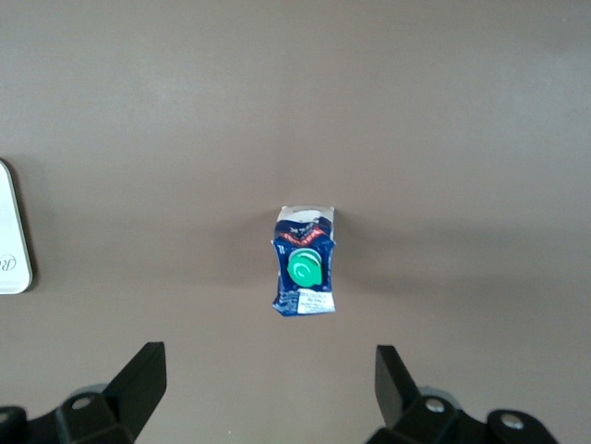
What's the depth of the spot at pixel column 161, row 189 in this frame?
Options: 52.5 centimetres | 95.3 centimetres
52.5 centimetres
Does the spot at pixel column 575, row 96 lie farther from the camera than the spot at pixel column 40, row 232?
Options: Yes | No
No
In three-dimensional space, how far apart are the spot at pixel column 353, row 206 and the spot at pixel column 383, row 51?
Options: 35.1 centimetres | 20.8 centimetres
20.8 centimetres
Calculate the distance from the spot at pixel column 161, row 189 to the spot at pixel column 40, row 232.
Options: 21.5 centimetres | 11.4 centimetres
21.5 centimetres
